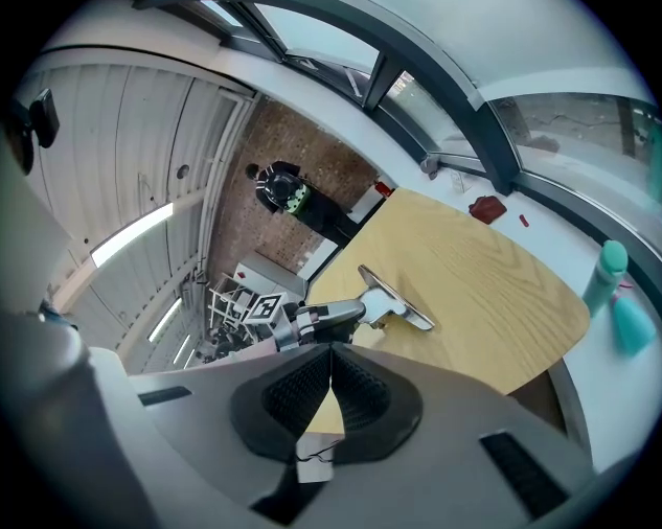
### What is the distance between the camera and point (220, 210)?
approximately 278 cm

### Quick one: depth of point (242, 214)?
approximately 284 cm

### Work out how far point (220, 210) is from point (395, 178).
approximately 327 cm

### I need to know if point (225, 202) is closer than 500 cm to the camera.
yes

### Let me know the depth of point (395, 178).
approximately 129 cm

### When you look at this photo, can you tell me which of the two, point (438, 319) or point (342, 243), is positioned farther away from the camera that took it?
point (342, 243)

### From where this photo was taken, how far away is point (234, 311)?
approximately 382 cm

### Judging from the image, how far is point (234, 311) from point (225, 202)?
approximately 281 cm

